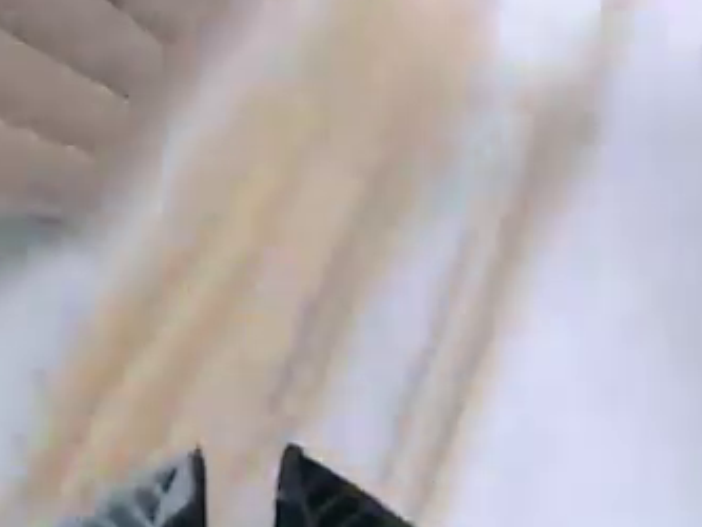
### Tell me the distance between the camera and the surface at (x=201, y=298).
About 0.252 m

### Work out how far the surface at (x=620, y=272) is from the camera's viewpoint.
About 0.233 m

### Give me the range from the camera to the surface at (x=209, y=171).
About 0.255 m

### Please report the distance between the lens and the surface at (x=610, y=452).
About 0.228 m

